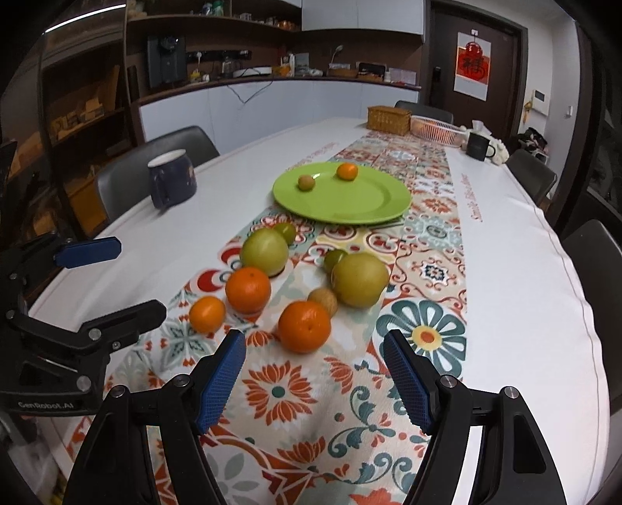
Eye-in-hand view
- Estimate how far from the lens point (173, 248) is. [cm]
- 28.2 centimeters
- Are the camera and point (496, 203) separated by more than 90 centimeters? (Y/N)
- N
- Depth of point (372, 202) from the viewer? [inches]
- 13.8 inches
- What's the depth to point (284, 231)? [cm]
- 26.7 centimeters
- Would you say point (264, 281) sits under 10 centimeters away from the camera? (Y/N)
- N
